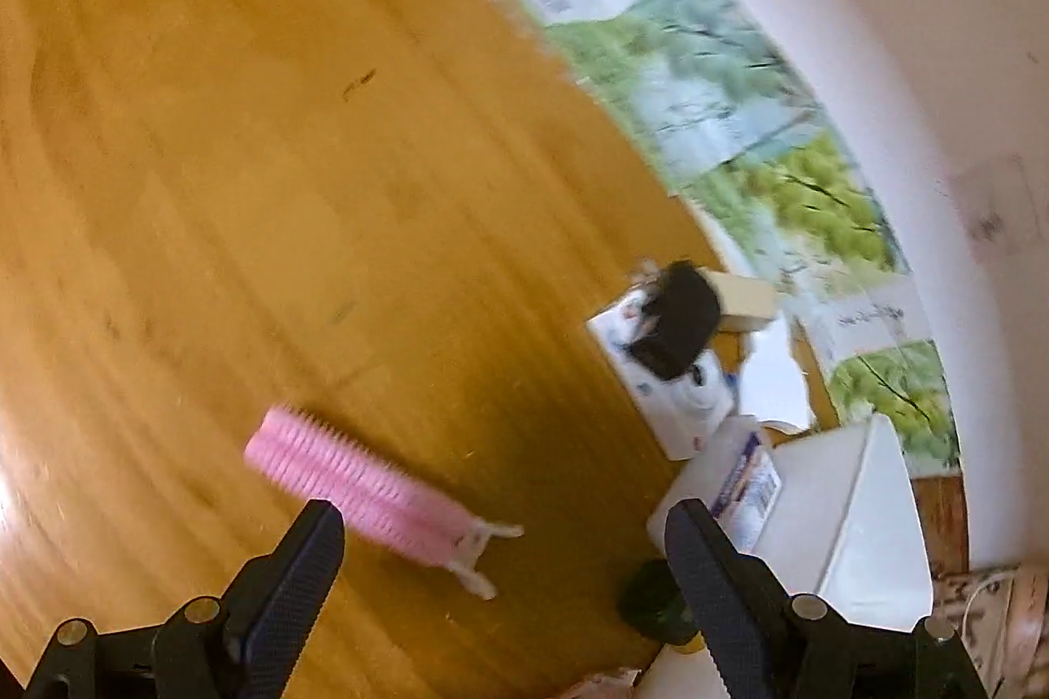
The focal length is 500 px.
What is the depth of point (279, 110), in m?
0.19
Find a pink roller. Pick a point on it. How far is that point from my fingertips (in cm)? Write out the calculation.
Where the fingertips would meet: at (498, 505), depth ≈ 13.1 cm
Pink roller: at (293, 449), depth ≈ 15.6 cm
Forward = object depth - fingertip depth = 15.6 - 13.1 = 2.5 cm
Right of the fingertips ≈ -6.8 cm
Down from the fingertips ≈ -1.0 cm
Straight-line distance = √(forward² + right² + down²) = √(2.5² + (-6.8)² + (-1.0)²) = 7.3 cm
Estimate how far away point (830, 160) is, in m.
0.30
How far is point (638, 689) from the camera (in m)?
0.21
